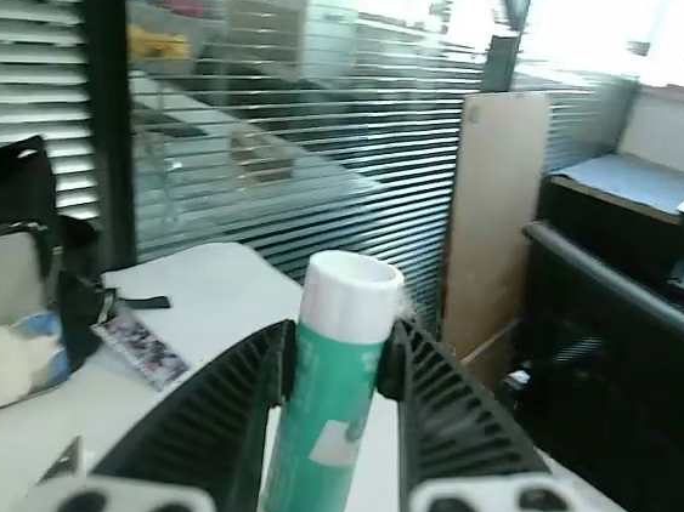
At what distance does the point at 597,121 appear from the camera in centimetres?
176.0

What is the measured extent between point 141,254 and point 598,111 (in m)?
1.513

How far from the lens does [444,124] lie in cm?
121.5

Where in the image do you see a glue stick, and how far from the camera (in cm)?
(321, 428), 13.2 cm

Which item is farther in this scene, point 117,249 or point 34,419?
point 117,249

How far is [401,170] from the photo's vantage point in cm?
118.5

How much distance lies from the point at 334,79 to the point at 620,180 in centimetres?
126.8

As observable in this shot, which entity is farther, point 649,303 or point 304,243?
point 304,243

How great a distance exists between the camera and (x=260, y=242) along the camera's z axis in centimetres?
98.8

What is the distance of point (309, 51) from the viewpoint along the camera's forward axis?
86.6 cm

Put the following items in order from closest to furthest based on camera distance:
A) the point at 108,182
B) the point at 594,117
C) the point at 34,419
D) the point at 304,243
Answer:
the point at 34,419 < the point at 108,182 < the point at 304,243 < the point at 594,117

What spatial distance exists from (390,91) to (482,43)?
280 millimetres

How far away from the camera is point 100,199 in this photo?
2.453 ft

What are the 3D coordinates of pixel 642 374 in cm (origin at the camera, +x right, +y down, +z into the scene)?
(35.3, 13.9, 64.3)

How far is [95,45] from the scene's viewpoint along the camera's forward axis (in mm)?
656

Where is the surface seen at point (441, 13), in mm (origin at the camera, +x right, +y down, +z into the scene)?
(190, -462, 1034)

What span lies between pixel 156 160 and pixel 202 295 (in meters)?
0.210

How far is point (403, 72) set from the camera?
1.047m
